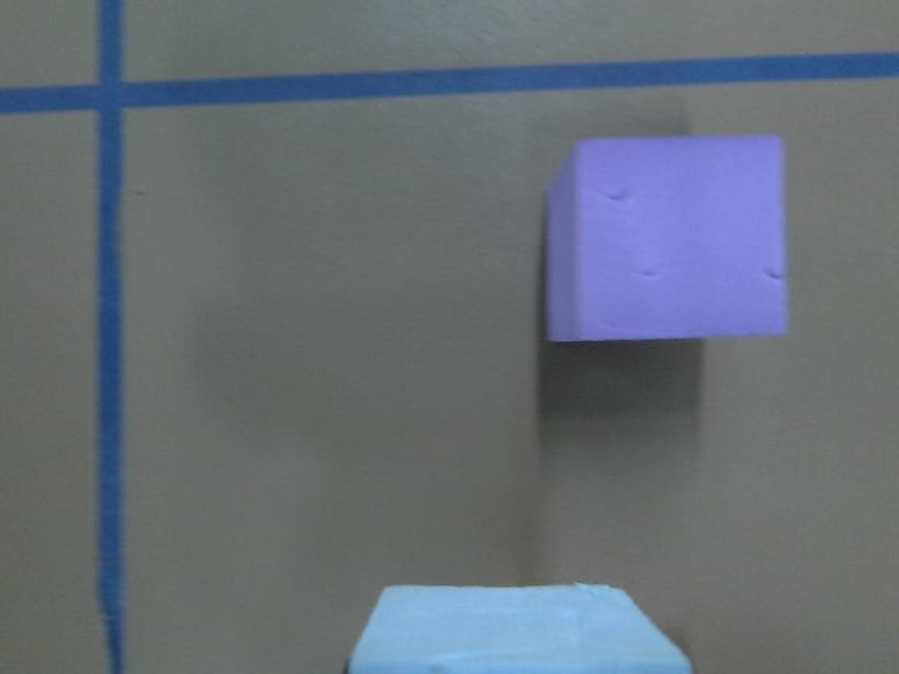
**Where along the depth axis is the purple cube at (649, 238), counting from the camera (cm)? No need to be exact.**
18

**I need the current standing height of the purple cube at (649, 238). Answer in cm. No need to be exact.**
6

